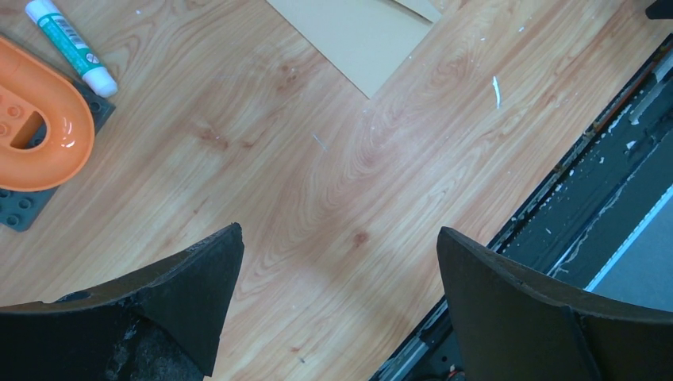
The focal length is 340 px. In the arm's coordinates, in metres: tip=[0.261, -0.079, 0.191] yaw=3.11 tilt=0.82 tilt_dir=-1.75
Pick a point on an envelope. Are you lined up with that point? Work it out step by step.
Envelope: pixel (365, 33)
Going straight down, the gripper lands at: (307, 196)
Error right in the image ≈ 0.053 m
Error up in the image ≈ 0.156 m
Image right, in the arm's axes = (cos(yaw), sin(yaw)) = (cos(3.11), sin(3.11)) = (-1.000, 0.032)
Image up, in the arm's axes = (-sin(yaw), cos(yaw)) = (-0.032, -1.000)
Move = error right × image right + error up × image up = 0.053 × (-1.000, 0.032) + 0.156 × (-0.032, -1.000) = (-0.058, -0.154) m
Goal = tip + move = (0.261, -0.079) + (-0.058, -0.154) = (0.203, -0.233) m
Length of the move = √((-0.058)² + (-0.154)²) = 0.165 m
Lined up (within 0.02 m)? 0.165 ≥ 0.02, so no
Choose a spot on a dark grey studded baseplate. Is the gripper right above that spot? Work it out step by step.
Dark grey studded baseplate: pixel (21, 204)
Going straight down, the gripper lands at: (307, 196)
Error right in the image ≈ -0.232 m
Error up in the image ≈ -0.005 m
Image right, in the arm's axes = (cos(yaw), sin(yaw)) = (cos(3.11), sin(3.11)) = (-1.000, 0.032)
Image up, in the arm's axes = (-sin(yaw), cos(yaw)) = (-0.032, -1.000)
Move = error right × image right + error up × image up = -0.232 × (-1.000, 0.032) + (-0.005) × (-0.032, -1.000) = (0.232, -0.002) m
Goal = tip + move = (0.261, -0.079) + (0.232, -0.002) = (0.493, -0.081) m
Length of the move = √(0.232² + (-0.002)²) = 0.232 m
Lined up (within 0.02 m)? 0.232 ≥ 0.02, so no
